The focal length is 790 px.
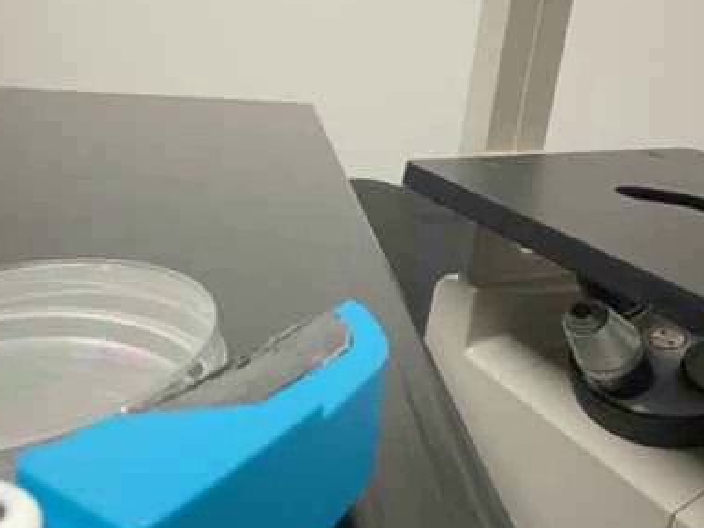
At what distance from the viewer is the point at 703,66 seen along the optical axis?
1.22 metres

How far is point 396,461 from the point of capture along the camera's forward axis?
0.627 ft

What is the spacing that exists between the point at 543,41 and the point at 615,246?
0.19 meters

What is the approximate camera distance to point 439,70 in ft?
3.95

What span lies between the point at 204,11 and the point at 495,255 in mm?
875

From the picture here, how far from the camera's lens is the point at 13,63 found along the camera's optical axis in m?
1.15

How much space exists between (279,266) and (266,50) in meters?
0.93

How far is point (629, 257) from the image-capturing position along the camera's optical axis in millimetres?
272

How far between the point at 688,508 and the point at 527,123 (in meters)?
0.22

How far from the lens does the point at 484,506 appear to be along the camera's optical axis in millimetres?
179

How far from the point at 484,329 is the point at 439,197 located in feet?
0.29

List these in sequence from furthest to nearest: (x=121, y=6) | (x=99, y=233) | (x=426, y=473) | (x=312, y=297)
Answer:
(x=121, y=6) → (x=99, y=233) → (x=312, y=297) → (x=426, y=473)

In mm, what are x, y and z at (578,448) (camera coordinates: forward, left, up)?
(345, -92, -75)

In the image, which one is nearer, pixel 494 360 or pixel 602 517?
pixel 602 517

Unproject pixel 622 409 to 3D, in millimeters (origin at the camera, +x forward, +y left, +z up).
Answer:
(337, -107, -58)

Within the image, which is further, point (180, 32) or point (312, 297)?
point (180, 32)

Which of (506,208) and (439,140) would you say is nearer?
(506,208)

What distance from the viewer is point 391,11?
3.837ft

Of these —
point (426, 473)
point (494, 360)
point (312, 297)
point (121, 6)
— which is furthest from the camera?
point (121, 6)

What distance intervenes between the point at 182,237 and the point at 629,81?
1.06 meters

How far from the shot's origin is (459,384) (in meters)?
0.42

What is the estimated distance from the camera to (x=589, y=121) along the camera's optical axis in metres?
1.25

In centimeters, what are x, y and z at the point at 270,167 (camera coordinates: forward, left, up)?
(44.6, 4.6, 5.5)
